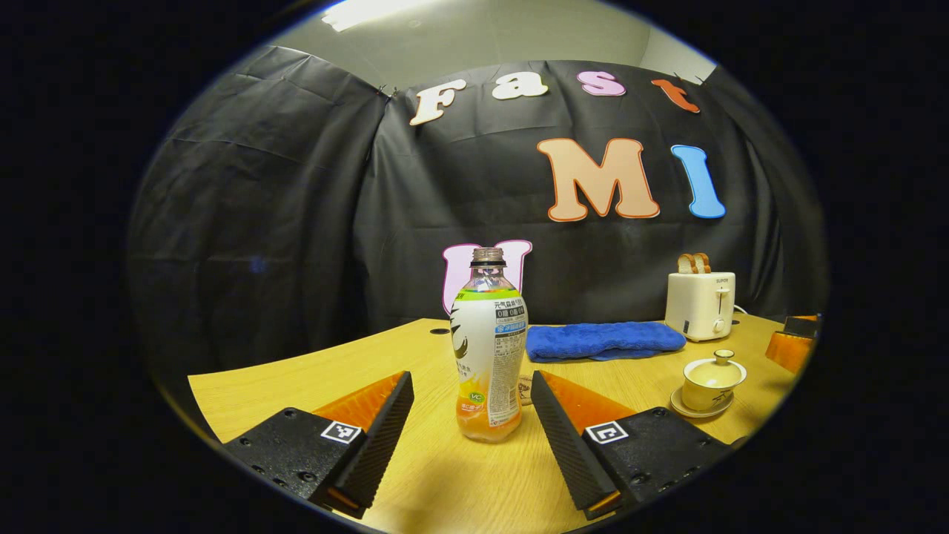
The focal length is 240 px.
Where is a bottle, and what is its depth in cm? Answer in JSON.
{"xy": [489, 310], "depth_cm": 16.5}
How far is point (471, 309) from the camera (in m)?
0.167
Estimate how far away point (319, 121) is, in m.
0.619
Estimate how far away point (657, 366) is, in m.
0.271
